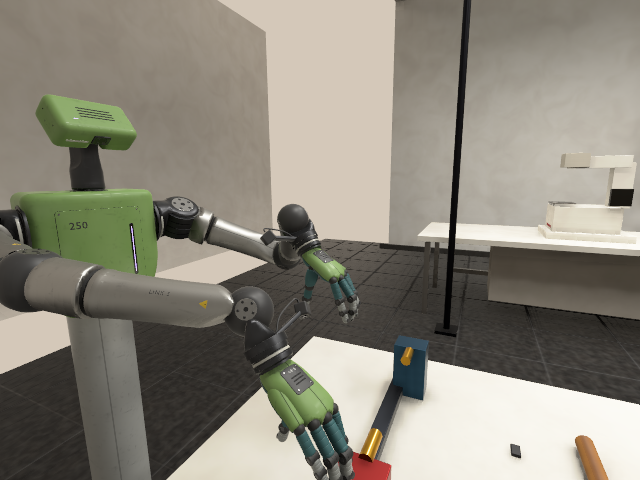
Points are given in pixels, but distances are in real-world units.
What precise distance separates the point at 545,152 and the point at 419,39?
2673 mm

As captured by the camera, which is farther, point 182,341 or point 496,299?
point 496,299

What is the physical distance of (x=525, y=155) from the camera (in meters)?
5.217

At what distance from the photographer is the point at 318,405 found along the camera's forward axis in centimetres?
44.5

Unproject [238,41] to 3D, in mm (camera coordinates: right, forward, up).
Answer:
(-1467, 6123, 3574)

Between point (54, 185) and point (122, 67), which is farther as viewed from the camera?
point (122, 67)

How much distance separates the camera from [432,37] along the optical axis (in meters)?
5.471

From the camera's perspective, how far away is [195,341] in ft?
9.370

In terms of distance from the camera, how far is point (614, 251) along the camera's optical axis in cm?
261.5

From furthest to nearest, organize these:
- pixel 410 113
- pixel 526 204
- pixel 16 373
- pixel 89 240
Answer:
pixel 410 113, pixel 526 204, pixel 16 373, pixel 89 240

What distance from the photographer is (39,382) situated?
2.305 metres

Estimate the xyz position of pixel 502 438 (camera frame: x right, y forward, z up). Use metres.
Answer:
(0.402, 0.749, -0.437)

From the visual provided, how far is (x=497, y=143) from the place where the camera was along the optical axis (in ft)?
17.538

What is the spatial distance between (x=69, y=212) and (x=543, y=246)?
316.0 centimetres

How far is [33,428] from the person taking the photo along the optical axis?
6.176 ft

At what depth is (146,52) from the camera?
4.503m

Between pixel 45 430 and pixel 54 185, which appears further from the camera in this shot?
pixel 54 185

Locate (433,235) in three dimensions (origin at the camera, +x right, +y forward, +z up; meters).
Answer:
(1.076, 3.225, 0.043)

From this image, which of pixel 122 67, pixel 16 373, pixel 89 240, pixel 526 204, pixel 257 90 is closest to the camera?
pixel 89 240

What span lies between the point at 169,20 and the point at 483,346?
18.435 feet

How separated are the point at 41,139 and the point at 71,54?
3.331 feet

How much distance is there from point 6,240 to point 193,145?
17.112 feet

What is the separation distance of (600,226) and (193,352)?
352.4 cm
